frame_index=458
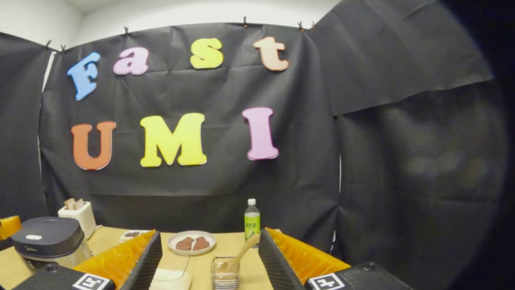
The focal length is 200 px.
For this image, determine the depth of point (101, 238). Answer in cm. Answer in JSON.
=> {"answer_cm": 58.9}
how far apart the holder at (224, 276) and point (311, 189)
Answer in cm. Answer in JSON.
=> {"answer_cm": 73.7}
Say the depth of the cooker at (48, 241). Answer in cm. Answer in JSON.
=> {"answer_cm": 21.0}
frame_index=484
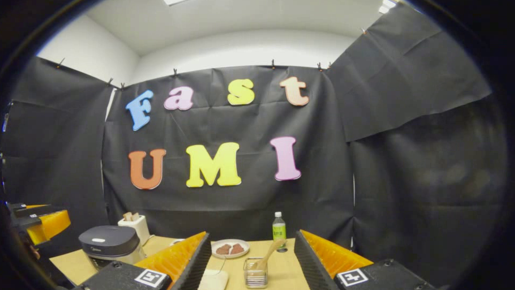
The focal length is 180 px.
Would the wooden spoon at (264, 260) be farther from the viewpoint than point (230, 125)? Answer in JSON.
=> {"answer": false}
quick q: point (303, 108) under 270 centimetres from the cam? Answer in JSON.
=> {"answer": true}
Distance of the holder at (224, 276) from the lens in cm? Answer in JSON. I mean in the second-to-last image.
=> {"answer_cm": 39.3}
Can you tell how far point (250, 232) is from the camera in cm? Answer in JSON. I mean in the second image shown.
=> {"answer_cm": 91.7}
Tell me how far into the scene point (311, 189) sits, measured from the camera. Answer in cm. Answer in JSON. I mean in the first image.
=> {"answer_cm": 103.1}
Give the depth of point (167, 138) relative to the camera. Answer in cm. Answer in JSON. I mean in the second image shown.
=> {"answer_cm": 104.9}
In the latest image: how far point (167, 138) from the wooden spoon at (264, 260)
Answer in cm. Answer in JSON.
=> {"answer_cm": 100.1}
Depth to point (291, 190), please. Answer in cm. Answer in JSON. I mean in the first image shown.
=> {"answer_cm": 102.7}
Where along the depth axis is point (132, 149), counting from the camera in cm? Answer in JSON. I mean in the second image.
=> {"answer_cm": 100.2}
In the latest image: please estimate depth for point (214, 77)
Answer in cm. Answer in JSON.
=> {"answer_cm": 117.3}
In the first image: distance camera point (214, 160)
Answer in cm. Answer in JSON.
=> {"answer_cm": 96.6}
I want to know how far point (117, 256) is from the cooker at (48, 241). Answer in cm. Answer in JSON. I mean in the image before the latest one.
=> {"answer_cm": 43.6}
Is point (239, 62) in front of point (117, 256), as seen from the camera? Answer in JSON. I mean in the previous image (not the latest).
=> {"answer": false}
